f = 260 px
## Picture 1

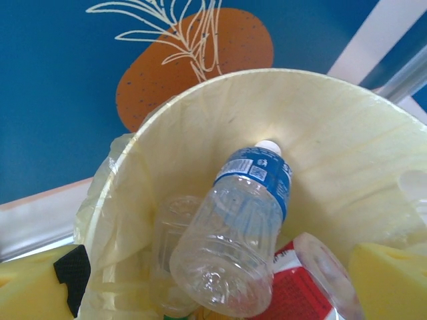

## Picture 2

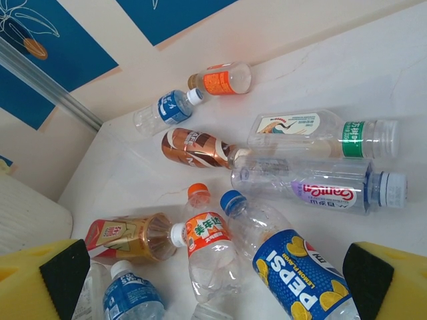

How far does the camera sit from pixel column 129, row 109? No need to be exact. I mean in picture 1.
23cm

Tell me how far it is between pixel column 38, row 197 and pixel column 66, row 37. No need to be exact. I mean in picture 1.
20cm

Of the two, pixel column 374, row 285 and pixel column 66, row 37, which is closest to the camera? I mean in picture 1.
pixel column 374, row 285

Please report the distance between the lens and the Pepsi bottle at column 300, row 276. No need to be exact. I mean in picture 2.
21cm

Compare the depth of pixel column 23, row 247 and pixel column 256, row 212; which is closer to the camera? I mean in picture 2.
pixel column 256, row 212

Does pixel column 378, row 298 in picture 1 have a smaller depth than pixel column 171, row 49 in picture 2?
yes

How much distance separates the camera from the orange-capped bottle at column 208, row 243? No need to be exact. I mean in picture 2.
29cm

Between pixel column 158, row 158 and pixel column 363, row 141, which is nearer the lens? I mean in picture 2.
pixel column 363, row 141

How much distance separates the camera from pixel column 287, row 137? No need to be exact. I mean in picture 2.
31cm

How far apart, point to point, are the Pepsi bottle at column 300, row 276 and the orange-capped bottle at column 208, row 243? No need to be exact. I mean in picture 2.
11cm

